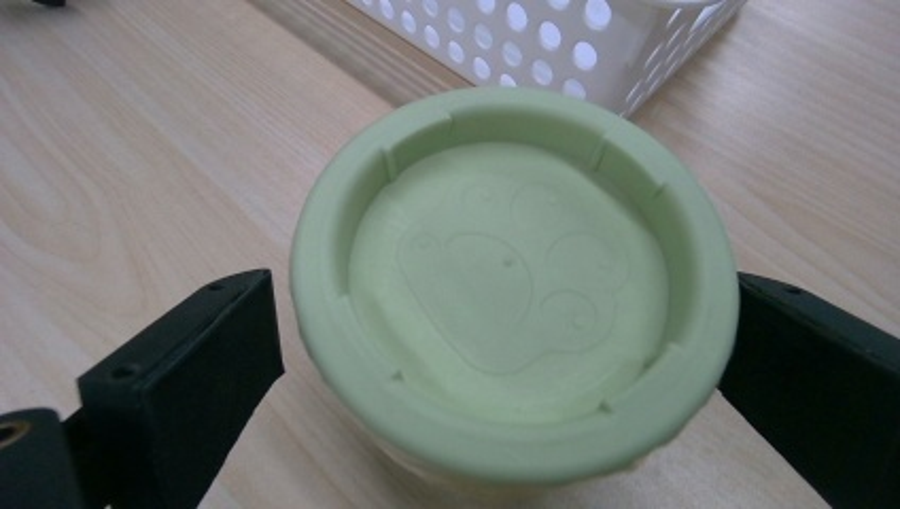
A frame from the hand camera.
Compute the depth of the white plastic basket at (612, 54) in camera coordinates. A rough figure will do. Roughly 0.14 metres
